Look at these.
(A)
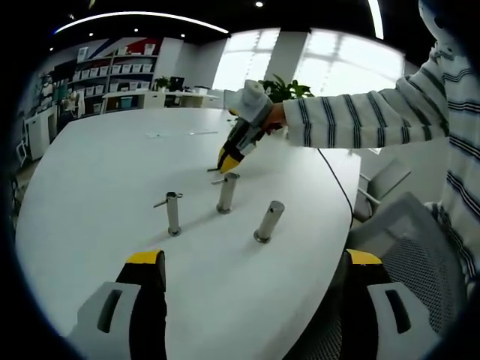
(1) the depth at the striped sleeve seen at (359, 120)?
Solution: 9.3 inches
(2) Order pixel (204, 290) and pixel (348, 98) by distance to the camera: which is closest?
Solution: pixel (204, 290)
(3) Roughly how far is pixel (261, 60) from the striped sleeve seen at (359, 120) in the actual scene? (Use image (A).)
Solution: 132.9 inches
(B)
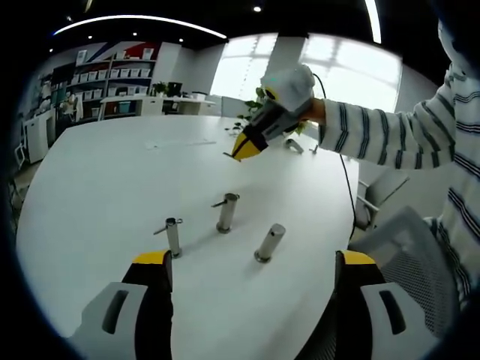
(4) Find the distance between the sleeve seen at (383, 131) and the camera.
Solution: 8.1 inches
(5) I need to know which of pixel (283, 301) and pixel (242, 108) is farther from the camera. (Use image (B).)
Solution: pixel (242, 108)
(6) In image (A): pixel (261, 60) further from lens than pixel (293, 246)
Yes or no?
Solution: yes
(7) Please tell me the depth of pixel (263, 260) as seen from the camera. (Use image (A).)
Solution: 7.8 inches
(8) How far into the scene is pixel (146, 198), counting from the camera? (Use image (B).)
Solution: 9.8 inches
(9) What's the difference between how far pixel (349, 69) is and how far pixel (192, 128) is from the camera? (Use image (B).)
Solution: 35.0 inches
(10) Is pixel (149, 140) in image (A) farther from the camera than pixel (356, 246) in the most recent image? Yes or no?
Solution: yes
